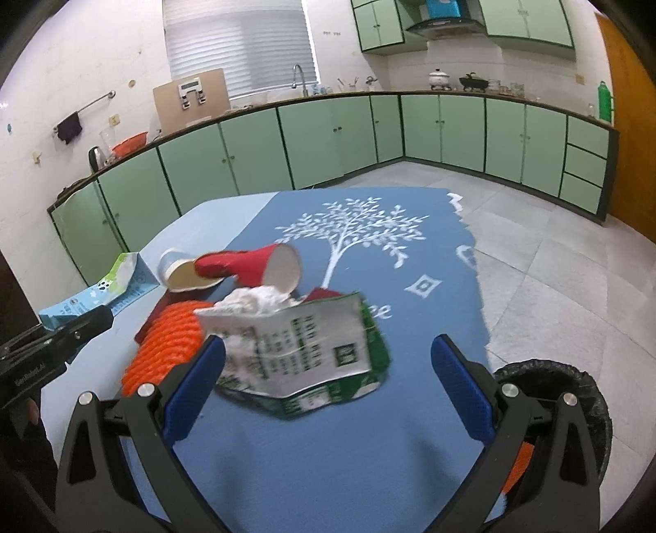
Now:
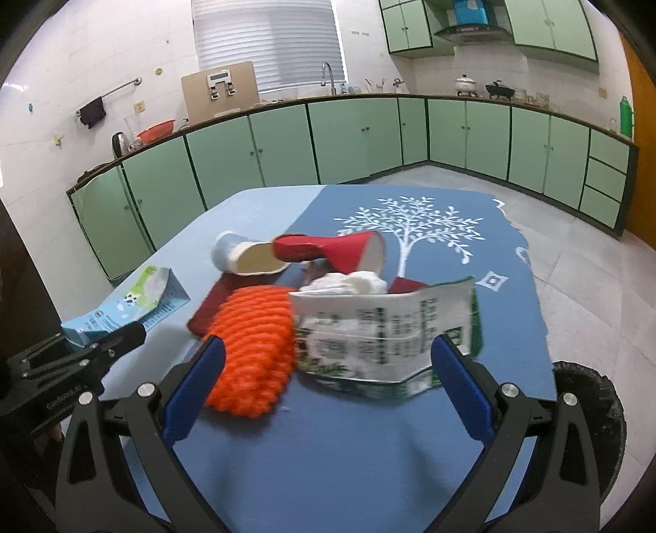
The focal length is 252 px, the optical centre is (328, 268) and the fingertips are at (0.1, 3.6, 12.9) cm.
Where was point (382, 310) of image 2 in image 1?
[254, 328]
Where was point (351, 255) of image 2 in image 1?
[256, 270]
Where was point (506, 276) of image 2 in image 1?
[440, 280]
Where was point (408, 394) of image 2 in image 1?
[302, 408]
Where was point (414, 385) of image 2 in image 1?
[307, 400]
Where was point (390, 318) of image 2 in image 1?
[262, 336]
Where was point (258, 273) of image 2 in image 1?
[190, 288]
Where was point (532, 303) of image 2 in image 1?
[468, 307]
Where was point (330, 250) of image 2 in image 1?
[237, 267]
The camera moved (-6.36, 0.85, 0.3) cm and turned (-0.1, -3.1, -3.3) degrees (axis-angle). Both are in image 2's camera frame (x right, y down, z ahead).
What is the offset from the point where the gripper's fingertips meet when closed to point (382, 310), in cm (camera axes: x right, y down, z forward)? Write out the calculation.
In image 1: (254, 328)
Lens distortion: small
Corrected for the turn = (254, 328) rotated by (0.1, 3.1, 3.3) degrees = (265, 323)
Parallax in x = 265 − 382 = -117 px
Pixels from centre = 265 − 328 = -63 px
Depth = (focal length × move right − pixels from centre × move ahead) / parallax = (252 × (-6.36) − (-63) × 0.3) / (-117) = (-1602.72 − (-18.9)) / (-117) = -1583.82 / (-117) = 13.5 cm
Right of the camera = (x − centre x) × depth / focal length = (382 − 328) × 13.5 / 252 = 2.9 cm
Down from the camera = (y − centre y) × depth / focal length = (310 − 268) × 13.5 / 252 = 2.2 cm
From the fingertips = (right, down, depth) − fingertips = (2.9, 2.2, 13.5) − (0.1, 3.6, 12.9) = (2.8, -1.4, 0.6) cm
Between the fingers? maybe
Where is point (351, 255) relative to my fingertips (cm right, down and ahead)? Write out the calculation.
In image 1: (256, 270)
Lens distortion: small
Corrected for the turn = (256, 270) rotated by (0.1, 3.1, 3.3) degrees = (271, 266)
Parallax in x = 271 − 351 = -80 px
Pixels from centre = 271 − 328 = -57 px
Depth = (focal length × move right − pixels from centre × move ahead) / parallax = (252 × (-6.36) − (-57) × 0.3) / (-80) = (-1602.72 − (-17.1)) / (-80) = -1585.62 / (-80) = 19.8 cm
Right of the camera = (x − centre x) × depth / focal length = (351 − 328) × 19.8 / 252 = 1.8 cm
Down from the camera = (y − centre y) × depth / focal length = (255 − 268) × 19.8 / 252 = -1.0 cm
From the fingertips = (right, down, depth) − fingertips = (1.8, -1.0, 19.8) − (0.1, 3.6, 12.9) = (1.7, -4.6, 6.9) cm
Between the fingers? no
